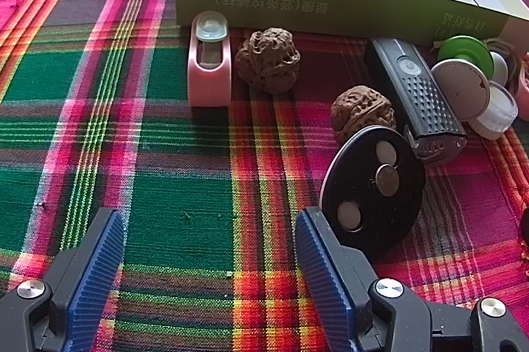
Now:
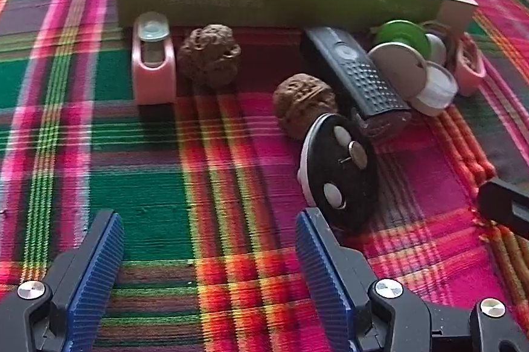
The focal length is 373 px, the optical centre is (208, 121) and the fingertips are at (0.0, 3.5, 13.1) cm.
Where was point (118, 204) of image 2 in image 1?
[161, 208]
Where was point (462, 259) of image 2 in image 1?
[505, 295]
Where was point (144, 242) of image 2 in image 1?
[183, 249]
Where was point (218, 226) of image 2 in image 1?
[262, 240]
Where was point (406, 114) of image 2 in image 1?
[460, 138]
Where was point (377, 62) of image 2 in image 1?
[439, 79]
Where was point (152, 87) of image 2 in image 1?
[206, 88]
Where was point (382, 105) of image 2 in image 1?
[436, 126]
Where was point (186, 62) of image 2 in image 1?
[243, 65]
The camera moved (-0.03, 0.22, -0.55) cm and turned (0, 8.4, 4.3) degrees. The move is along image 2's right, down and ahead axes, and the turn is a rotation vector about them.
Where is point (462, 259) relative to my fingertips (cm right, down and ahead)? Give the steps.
Same point in image 1: (505, 295)
Lens distortion: too large to triangulate
Depth ≈ 12.0 cm
Right of the camera ≈ 10.5 cm
Down from the camera ≈ 5.7 cm
From the fingertips = (right, down, depth) - fingertips = (10.5, 5.7, 12.0) - (0.0, 3.5, 13.1) = (10.5, 2.2, -1.1) cm
Between the fingers? no
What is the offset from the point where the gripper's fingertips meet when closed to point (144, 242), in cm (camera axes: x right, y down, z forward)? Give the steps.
Same point in image 1: (183, 249)
Lens distortion: small
Without the rotation = (183, 249) rotated by (0, -8.4, -4.3) degrees = (137, 255)
Parallax in y = 255 - 242 = 13 px
Pixels from centre = 255 - 121 = 134 px
Depth = (focal length · move down - pixels from centre · move ahead) / parallax = (373 · 0.22 - 134 · (-0.55)) / 13 = (82.06 - (-73.7)) / 13 = 155.76 / 13 = 12.0 cm
Right of the camera ≈ -2.2 cm
Down from the camera ≈ 4.1 cm
From the fingertips = (right, down, depth) - fingertips = (-2.2, 4.1, 12.0) - (0.0, 3.5, 13.1) = (-2.2, 0.6, -1.1) cm
Between the fingers? maybe
